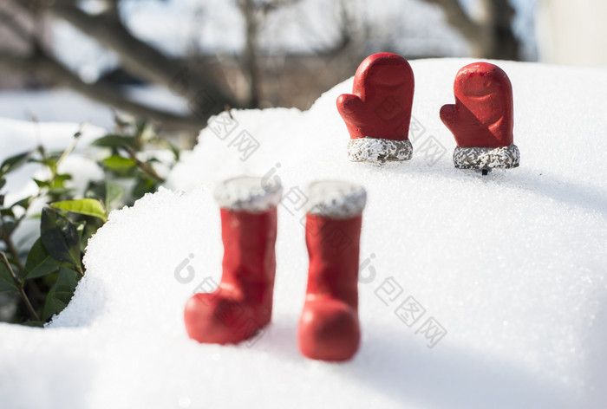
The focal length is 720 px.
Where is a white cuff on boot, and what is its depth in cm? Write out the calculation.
Pixel: (248, 194)
Endpoints: (215, 193), (281, 196)
Apparent size = √((281 − 215)² + (196 − 193)²) = 66 px
Real size ≈ 2.5 cm
Depth = focal length × real size / apparent size = 720 × 2.5 / 66 = 27.3 cm
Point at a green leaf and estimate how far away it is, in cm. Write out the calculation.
Pixel: (60, 236)
Endpoints: (43, 209), (77, 266)
Apparent size = √((77 − 43)² + (266 − 209)²) = 66 px
Real size ≈ 3.3 cm
Depth = focal length × real size / apparent size = 720 × 3.3 / 66 = 36.0 cm
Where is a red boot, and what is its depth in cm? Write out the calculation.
Pixel: (332, 272)
Endpoints: (327, 359), (337, 182)
Apparent size = √((337 − 327)² + (359 − 182)²) = 177 px
Real size ≈ 6.7 cm
Depth = focal length × real size / apparent size = 720 × 6.7 / 177 = 27.3 cm
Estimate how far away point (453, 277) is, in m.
0.30
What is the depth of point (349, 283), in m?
0.28
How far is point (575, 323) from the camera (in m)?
0.29
